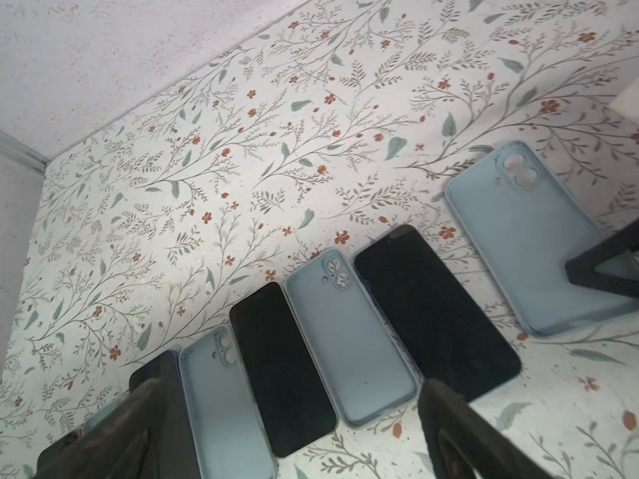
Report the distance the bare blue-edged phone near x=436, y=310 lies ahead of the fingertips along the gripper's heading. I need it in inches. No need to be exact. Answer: 5 inches.
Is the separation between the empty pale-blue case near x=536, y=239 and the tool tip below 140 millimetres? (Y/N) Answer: N
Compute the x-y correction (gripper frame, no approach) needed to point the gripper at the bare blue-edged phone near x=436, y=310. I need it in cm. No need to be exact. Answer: Go 13 centimetres right and 8 centimetres down.
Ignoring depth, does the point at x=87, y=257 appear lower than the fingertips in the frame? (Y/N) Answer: N.
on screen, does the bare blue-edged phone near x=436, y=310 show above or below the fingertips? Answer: In the photo, the bare blue-edged phone near x=436, y=310 is above the fingertips.
